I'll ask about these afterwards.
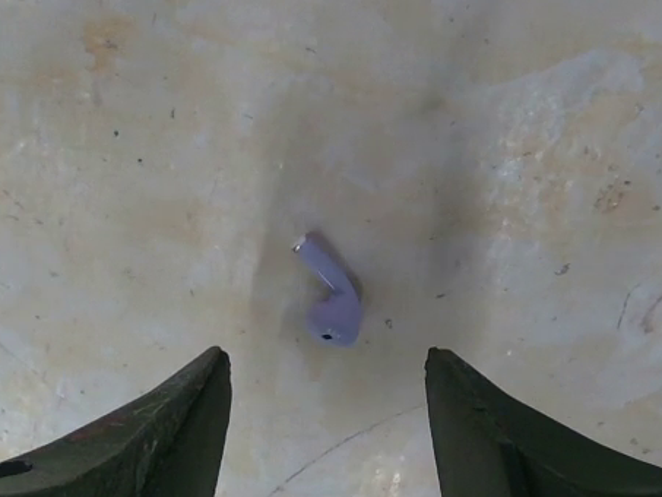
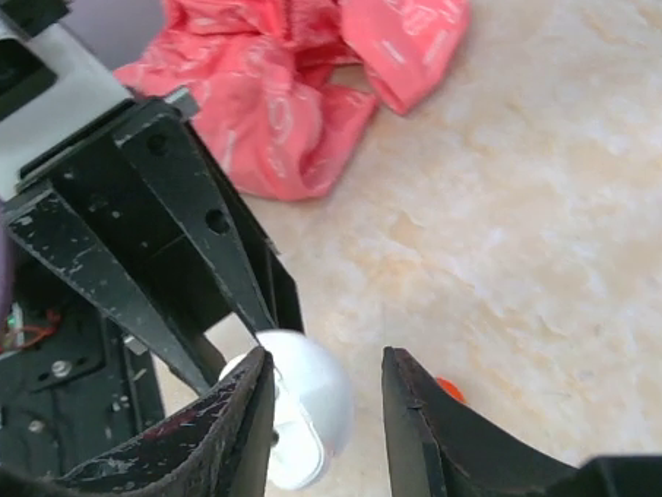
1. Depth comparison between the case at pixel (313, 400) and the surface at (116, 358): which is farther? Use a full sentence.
Between the case at pixel (313, 400) and the surface at (116, 358), the more distant from the lens is the surface at (116, 358).
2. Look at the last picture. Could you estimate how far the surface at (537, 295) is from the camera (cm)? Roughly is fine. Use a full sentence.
The estimated depth of the surface at (537, 295) from the camera is 45 cm.
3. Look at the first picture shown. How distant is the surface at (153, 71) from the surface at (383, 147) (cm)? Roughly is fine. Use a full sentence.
A straight line from the surface at (383, 147) to the surface at (153, 71) would be 6 cm long.
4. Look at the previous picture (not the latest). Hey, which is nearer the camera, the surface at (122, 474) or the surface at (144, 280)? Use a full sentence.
Of the surface at (122, 474) and the surface at (144, 280), the lower depth value goes to the surface at (122, 474).
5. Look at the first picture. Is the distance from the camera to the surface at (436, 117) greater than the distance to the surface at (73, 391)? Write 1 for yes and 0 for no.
0
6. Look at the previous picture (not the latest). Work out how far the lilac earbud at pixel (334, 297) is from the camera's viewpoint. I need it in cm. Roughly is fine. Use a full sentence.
The photo places the lilac earbud at pixel (334, 297) at a depth of 16 cm.
